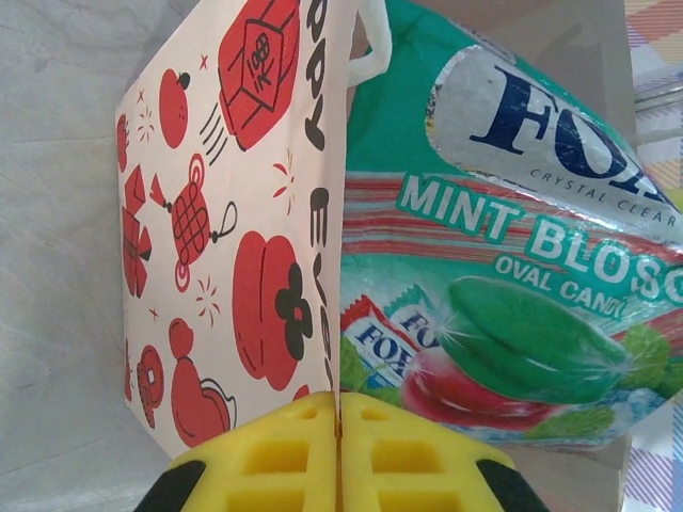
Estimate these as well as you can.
What's the depth to the spot at <540, 366>, in centimeters? Roughly is fine.
Its depth is about 11 cm.
Compare the spot at <442, 171> with the spot at <123, 72>: which one is closer to the camera?
It's the spot at <442, 171>.
Is the camera more than 20 cm away from the spot at <78, 132>?
Yes
Camera-to-spot at <50, 42> range, in centimeters? Roughly is fine.
About 27 cm from the camera.
If you measured straight from the spot at <78, 132> to the spot at <442, 171> with a ruler, what would you get, in centimeters? Roughly is fine.
My estimate is 27 cm.
